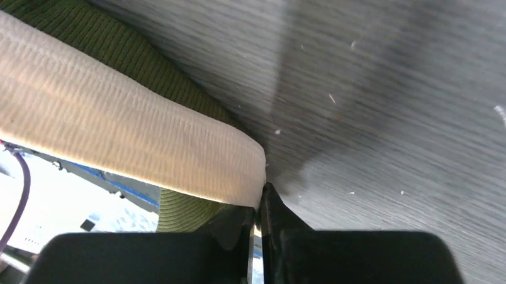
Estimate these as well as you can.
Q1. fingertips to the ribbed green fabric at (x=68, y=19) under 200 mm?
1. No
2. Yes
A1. 2

